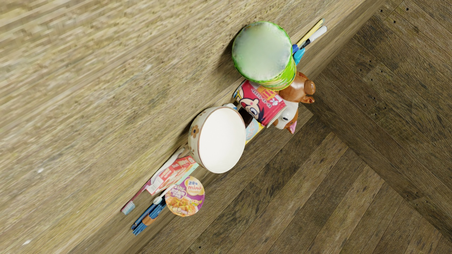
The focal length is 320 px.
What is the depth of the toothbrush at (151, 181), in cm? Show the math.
Opposite edges: (184, 148), (123, 213)
Physical span across the line of sight ≈ 17.7 cm
Apparent span = √((184 − 123)² + (213 − 148)²) = 89 px
Distance from the camera = focal length × physical span / apparent span = 320 × 17.7 / 89 = 63.6 cm
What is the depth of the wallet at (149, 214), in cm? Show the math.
Opposite edges: (165, 199), (132, 233)
Physical span across the line of sight ≈ 14.3 cm
Apparent span = √((165 − 132)² + (233 − 199)²) = 47 px
Distance from the camera = focal length × physical span / apparent span = 320 × 14.3 / 47 = 97.4 cm
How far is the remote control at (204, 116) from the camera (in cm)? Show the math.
Opposite edges: (226, 104), (185, 147)
Physical span across the line of sight ≈ 12.1 cm
Apparent span = √((226 − 185)² + (147 − 104)²) = 59 px
Distance from the camera = focal length × physical span / apparent span = 320 × 12.1 / 59 = 65.6 cm
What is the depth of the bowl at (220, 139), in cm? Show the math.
Opposite edges: (216, 106), (216, 173)
Physical span across the line of sight ≈ 11.6 cm
Apparent span = 173 − 106 = 67 px
Distance from the camera = focal length × physical span / apparent span = 320 × 11.6 / 67 = 55.4 cm
